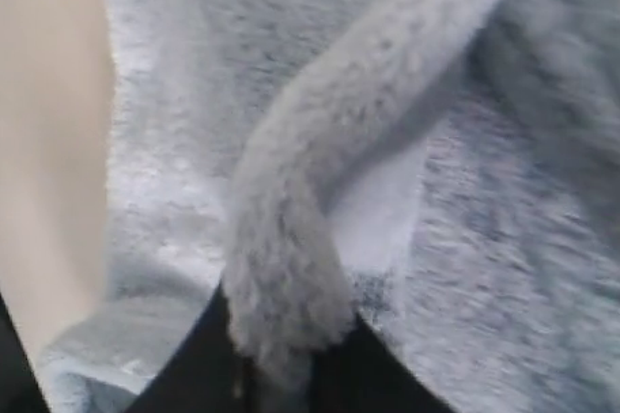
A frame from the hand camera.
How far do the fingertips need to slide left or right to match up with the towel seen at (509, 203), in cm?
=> Maybe 4.5cm to the right.
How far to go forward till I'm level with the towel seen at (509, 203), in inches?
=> Close to 0.5in.
